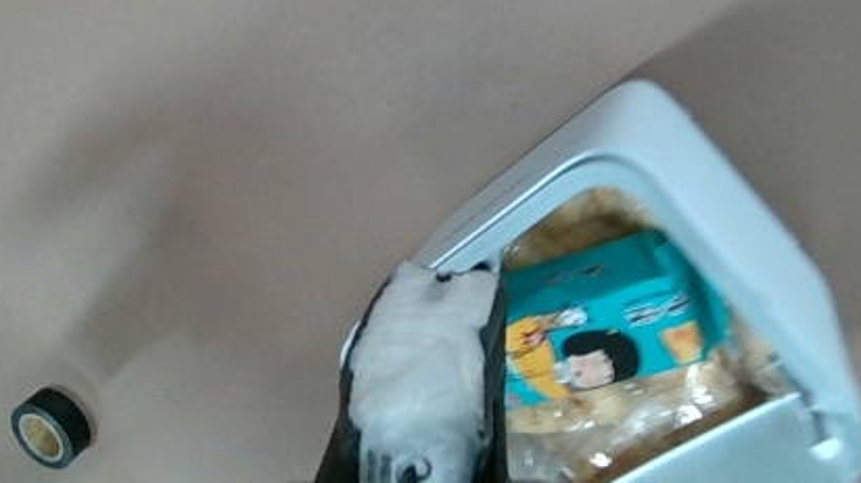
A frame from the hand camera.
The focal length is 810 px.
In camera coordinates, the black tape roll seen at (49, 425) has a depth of 54.7 cm.
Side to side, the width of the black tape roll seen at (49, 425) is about 5.1 cm.
